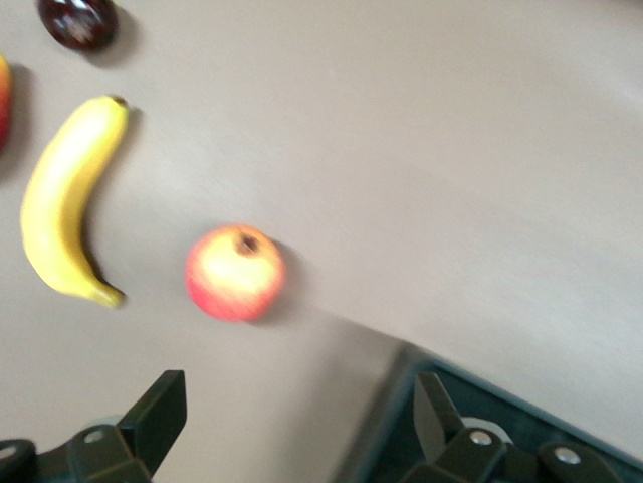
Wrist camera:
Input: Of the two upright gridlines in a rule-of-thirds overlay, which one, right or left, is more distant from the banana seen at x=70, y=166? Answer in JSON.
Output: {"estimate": "right"}
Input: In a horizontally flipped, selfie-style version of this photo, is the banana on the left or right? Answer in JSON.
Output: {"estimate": "right"}
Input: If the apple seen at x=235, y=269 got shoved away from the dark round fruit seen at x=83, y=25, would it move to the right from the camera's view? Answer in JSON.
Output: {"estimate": "yes"}
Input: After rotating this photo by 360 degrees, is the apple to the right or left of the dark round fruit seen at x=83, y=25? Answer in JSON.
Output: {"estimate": "right"}
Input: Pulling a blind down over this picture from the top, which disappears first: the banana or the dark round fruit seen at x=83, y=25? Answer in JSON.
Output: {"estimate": "the dark round fruit"}
